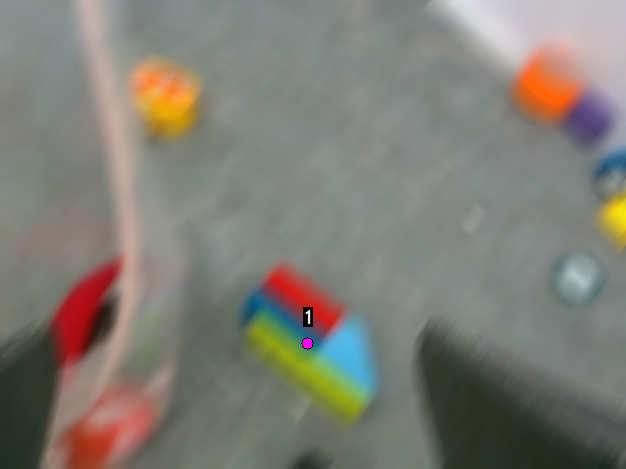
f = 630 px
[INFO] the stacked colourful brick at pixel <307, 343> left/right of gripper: right
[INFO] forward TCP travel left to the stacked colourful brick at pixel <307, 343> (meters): 0.155
